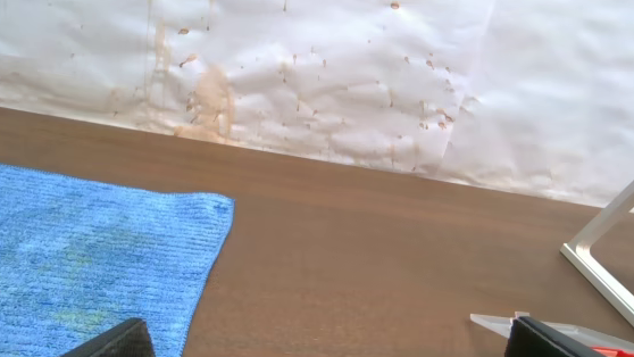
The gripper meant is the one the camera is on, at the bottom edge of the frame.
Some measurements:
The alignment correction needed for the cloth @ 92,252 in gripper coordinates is 220 mm left and 113 mm down.
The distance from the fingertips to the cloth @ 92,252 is 314 mm.
